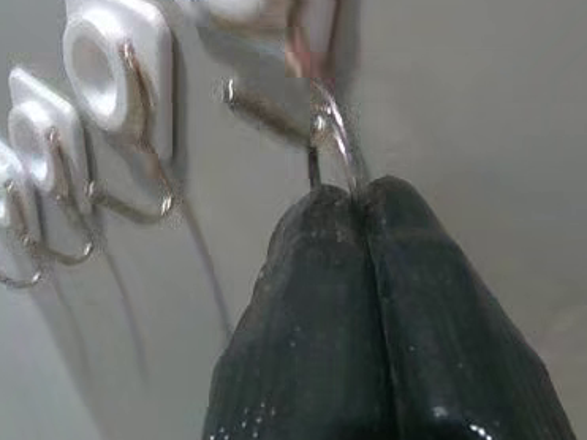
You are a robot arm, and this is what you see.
Q1. what is distance between the surface at (111, 75) and the surface at (119, 100)
In centimeters, please. Number only.
A1. 1.1

Q2. Which is closer: the surface at (440, 78), the surface at (111, 75)?
A2. surface at (440, 78)

Q3. what is distance of the surface at (394, 13) to the camera
In centimeters, please. Number only.
A3. 10.4

Q4. Which has more distance from the camera: the surface at (358, 48) or the surface at (179, 320)?
A4. surface at (179, 320)

Q5. distance from camera to the surface at (119, 100)? In centimeters, please. Number only.
A5. 16.1

Q6. How much distance separates the camera from the surface at (380, 22)? In centimeters, please. Number only.
A6. 10.7

Q7. Length of the straight line joining the surface at (440, 78) and the surface at (394, 13)? In centimeters, please. Number only.
A7. 1.3

